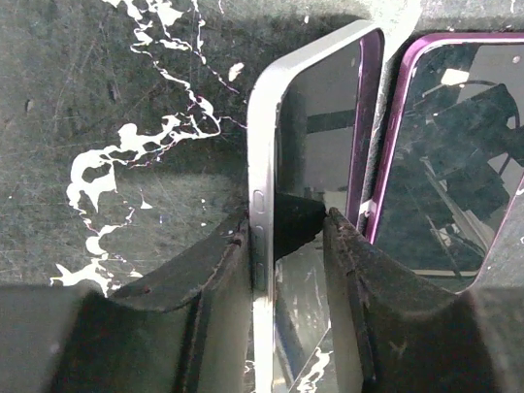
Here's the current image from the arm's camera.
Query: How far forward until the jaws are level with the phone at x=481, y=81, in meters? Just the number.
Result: 0.042
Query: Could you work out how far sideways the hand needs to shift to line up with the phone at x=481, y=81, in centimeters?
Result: right 7.2
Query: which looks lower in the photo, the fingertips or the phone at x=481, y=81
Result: the fingertips
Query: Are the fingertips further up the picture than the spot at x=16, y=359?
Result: yes
